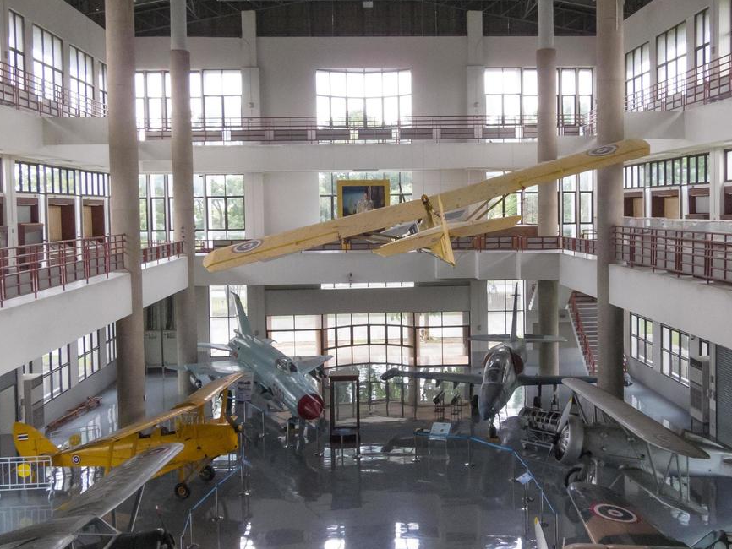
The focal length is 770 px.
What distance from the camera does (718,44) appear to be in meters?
25.0

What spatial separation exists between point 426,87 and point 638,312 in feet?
68.1

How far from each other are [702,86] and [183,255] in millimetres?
18834

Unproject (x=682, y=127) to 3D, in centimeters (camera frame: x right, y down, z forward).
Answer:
(971, -453, 2304)

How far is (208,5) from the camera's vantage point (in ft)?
120

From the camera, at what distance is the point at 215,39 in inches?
1459

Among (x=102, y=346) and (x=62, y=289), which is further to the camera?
(x=102, y=346)

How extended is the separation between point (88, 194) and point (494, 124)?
1814 cm

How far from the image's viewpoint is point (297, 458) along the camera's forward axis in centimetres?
2255

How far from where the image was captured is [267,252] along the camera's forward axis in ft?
46.7

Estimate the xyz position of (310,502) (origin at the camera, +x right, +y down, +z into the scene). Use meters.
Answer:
(-1.31, 5.50, 18.92)

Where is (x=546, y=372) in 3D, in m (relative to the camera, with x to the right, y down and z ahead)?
(6.78, 3.66, 28.78)

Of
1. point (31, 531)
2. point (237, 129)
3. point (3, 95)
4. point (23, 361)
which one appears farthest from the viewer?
point (237, 129)

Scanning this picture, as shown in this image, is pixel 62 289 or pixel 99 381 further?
pixel 99 381

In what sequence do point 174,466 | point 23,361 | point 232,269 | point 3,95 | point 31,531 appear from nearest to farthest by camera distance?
point 31,531, point 23,361, point 174,466, point 3,95, point 232,269

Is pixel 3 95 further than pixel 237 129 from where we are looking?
No

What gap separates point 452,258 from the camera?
14.2 m

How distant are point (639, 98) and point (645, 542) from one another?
25741 mm

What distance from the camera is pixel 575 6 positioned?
35.8 meters

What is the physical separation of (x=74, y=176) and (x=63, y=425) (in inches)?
431

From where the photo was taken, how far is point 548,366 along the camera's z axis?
28.8m

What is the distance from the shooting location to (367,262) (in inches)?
1150

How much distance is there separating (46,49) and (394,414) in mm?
18682
